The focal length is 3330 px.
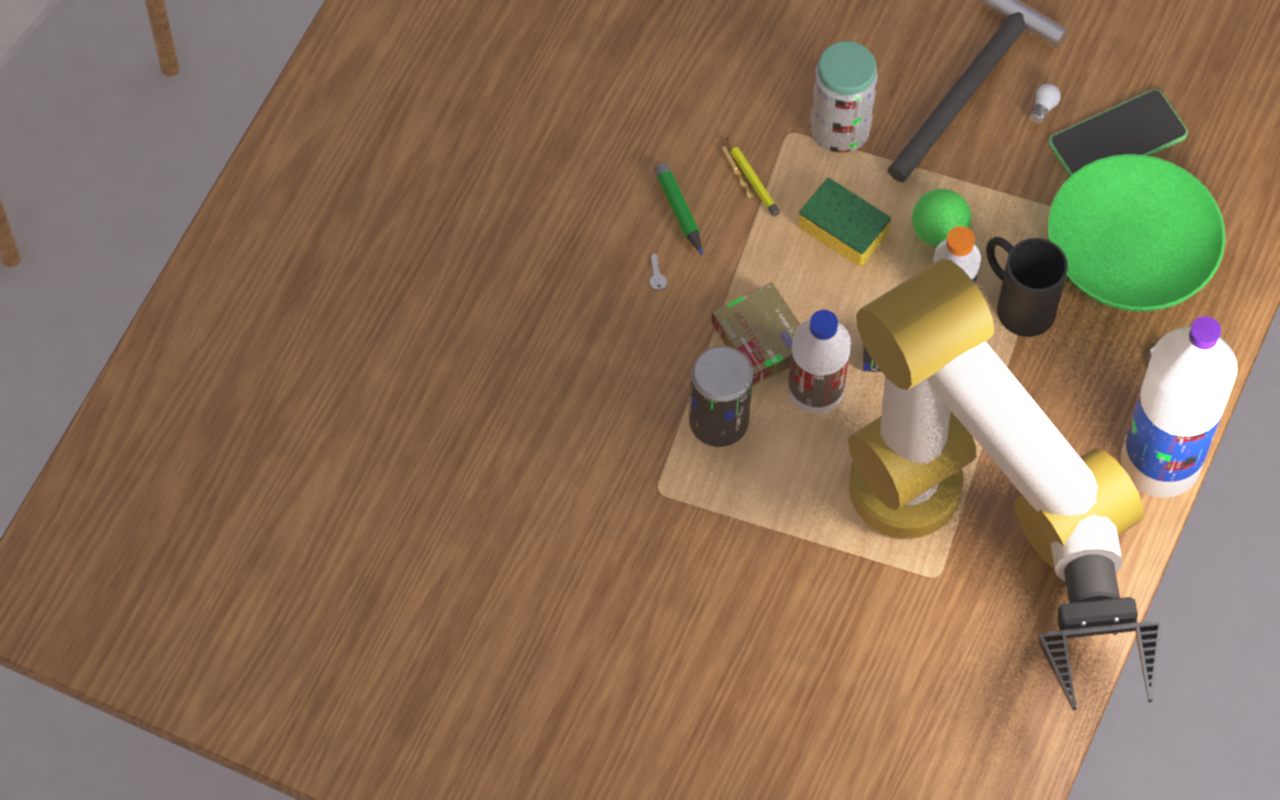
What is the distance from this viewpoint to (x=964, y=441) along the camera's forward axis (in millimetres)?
3486

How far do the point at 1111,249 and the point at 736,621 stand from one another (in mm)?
620

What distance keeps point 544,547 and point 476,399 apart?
193 mm

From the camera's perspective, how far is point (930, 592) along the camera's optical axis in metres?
3.555

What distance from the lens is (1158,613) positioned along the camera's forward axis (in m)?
4.517

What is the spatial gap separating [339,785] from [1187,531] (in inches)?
61.31

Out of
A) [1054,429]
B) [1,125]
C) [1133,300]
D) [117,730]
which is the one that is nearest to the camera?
[1054,429]

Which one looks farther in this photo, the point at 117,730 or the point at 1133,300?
the point at 117,730

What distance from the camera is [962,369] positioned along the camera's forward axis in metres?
3.291

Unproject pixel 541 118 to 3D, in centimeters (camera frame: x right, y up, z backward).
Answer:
(-11.3, 32.2, -381.2)

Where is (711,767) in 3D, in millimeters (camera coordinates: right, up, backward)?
(74, -383, -3467)

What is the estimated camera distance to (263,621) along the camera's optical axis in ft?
11.601

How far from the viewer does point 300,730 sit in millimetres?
3482

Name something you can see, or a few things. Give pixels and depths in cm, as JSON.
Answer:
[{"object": "mug", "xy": [1028, 284], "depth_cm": 371.3}, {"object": "pencil", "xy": [753, 179], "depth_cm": 376.5}]

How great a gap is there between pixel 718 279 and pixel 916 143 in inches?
10.96

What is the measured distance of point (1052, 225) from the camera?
370.2 centimetres

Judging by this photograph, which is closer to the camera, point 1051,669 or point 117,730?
point 1051,669

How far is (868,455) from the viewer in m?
3.488
